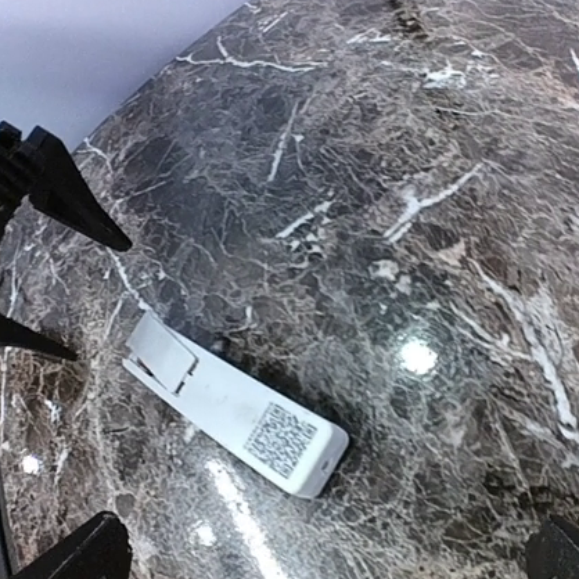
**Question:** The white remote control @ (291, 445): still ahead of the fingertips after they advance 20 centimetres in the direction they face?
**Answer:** no

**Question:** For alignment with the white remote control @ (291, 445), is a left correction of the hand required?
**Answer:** yes

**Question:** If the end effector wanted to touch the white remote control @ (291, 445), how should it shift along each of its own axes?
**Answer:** 1.7 centimetres left, 5.0 centimetres down, 9.0 centimetres forward

